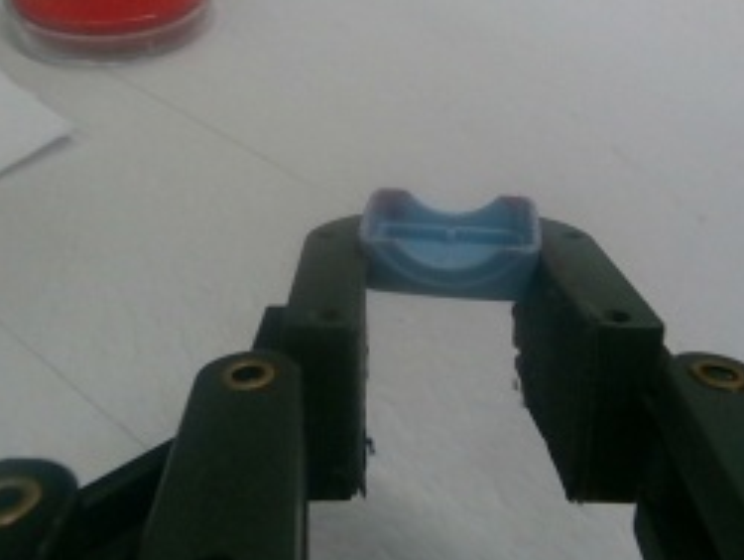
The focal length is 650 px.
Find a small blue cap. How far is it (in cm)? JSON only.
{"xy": [450, 239], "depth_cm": 8.2}
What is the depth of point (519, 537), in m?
0.138
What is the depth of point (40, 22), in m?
0.239
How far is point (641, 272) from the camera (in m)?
0.195
